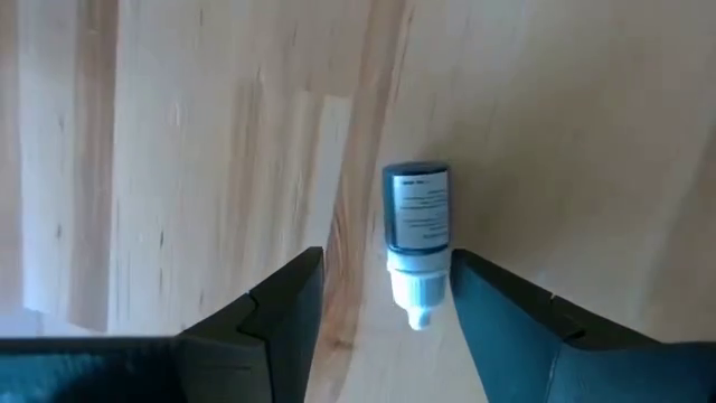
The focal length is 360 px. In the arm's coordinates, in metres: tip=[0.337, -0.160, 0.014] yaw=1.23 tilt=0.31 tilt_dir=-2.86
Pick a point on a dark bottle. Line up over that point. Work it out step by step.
Dark bottle: at (416, 218)
Spot straight below the gripper: (394, 267)
Offset right in the picture ≈ 0.006 m
Offset up in the picture ≈ 0.015 m
Picture right, in the arm's axes = (cos(yaw), sin(yaw)) = (cos(1.23), sin(1.23)) = (0.334, 0.942)
Picture up, in the arm's axes = (-sin(yaw), cos(yaw)) = (-0.942, 0.334)
Move = offset right × picture right + offset up × picture up = 0.006 × (0.334, 0.942) + 0.015 × (-0.942, 0.334) = (-0.012, 0.011) m
Target = tip + move = (0.337, -0.160) + (-0.012, 0.011) = (0.325, -0.149) m
Length of the move = √((-0.012)² + 0.011²) = 0.016 m
Lined up before the move (within 0.02 m)? 0.016 < 0.02, so yes
